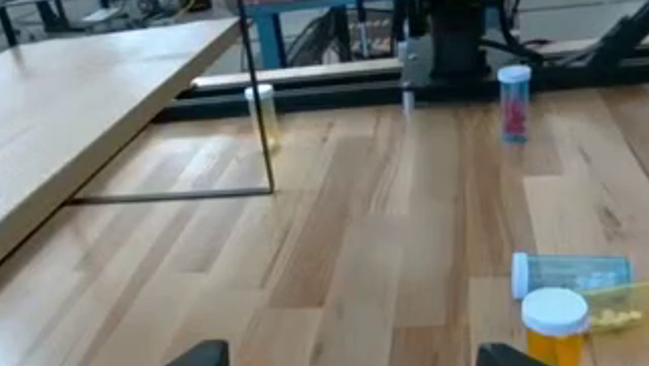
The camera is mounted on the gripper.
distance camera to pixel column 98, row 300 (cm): 43.8
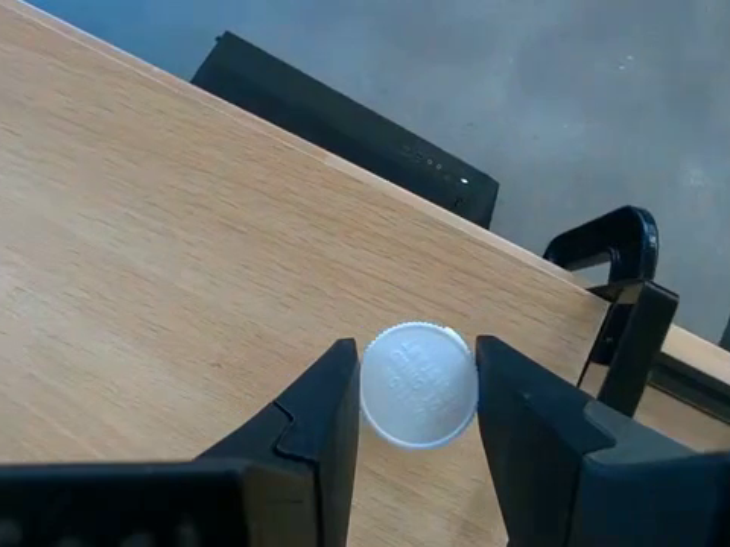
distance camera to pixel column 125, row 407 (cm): 16.1
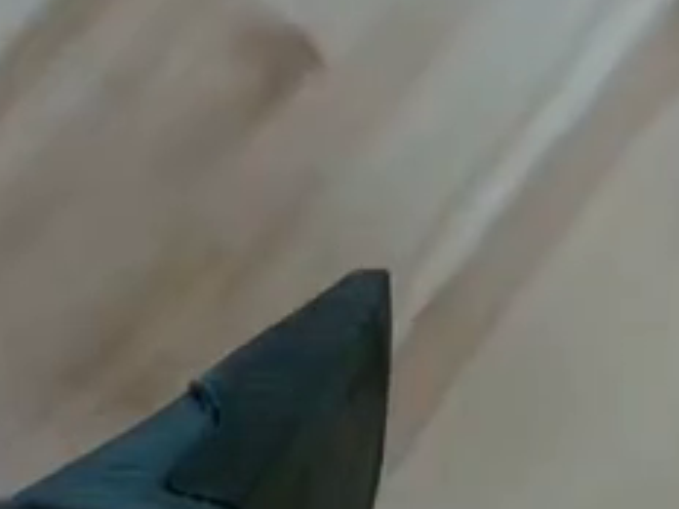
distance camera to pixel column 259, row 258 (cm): 17.7
